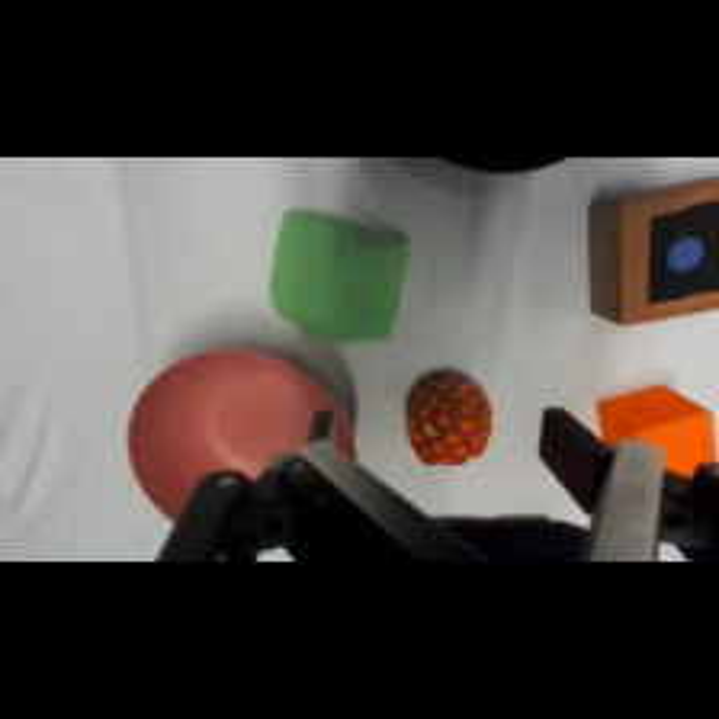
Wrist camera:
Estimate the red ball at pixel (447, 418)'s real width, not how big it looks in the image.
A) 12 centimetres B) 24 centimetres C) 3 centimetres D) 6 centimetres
D)
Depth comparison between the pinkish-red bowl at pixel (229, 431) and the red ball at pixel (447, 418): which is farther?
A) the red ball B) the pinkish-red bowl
B)
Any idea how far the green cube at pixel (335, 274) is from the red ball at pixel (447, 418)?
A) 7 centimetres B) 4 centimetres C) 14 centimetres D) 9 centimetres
C)
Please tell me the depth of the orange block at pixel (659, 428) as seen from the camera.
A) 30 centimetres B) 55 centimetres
A)
